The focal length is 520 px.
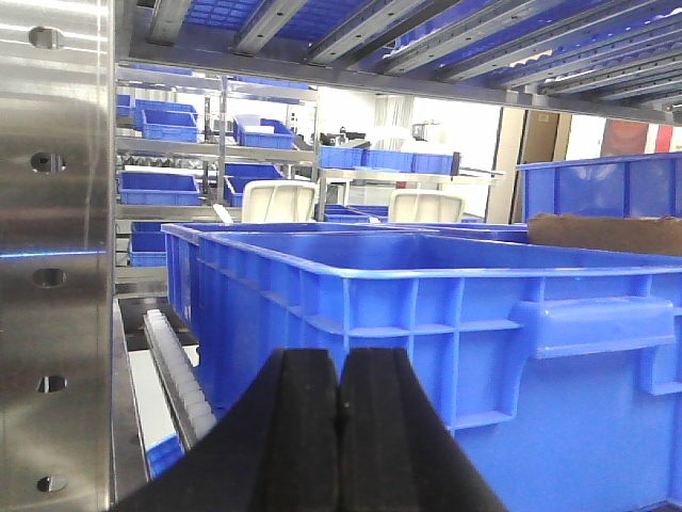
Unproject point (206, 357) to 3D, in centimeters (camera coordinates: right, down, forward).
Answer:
(-11.8, 12.4, 51.4)

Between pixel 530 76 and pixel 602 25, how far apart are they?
0.326 meters

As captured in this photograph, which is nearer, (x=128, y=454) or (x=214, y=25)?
(x=128, y=454)

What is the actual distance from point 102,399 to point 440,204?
255.1cm

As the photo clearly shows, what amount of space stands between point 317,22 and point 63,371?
0.786 metres

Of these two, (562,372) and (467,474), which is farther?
(562,372)

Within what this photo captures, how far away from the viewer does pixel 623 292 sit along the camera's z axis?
30.8 cm

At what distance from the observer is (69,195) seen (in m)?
0.218

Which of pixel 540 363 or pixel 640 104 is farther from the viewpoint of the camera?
pixel 640 104

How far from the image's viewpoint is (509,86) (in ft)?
4.087

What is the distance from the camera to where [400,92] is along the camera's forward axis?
109.4cm

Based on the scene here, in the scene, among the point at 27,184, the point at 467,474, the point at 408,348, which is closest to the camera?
the point at 467,474

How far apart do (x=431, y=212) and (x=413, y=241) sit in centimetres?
196.0

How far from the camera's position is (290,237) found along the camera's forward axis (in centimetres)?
66.7

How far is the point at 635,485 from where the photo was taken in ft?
1.102

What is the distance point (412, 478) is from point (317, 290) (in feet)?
0.636

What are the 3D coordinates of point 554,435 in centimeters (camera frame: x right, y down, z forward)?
(13.1, 11.8, 30.3)

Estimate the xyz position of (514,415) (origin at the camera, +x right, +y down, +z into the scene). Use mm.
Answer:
(100, 98, 281)

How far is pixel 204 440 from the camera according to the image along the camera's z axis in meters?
0.080

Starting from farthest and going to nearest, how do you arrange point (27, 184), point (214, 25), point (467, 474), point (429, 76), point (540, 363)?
point (429, 76)
point (214, 25)
point (540, 363)
point (27, 184)
point (467, 474)

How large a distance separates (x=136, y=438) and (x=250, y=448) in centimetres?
39.9

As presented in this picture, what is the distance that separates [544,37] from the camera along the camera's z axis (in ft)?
2.951

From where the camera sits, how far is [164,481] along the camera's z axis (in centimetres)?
7.0
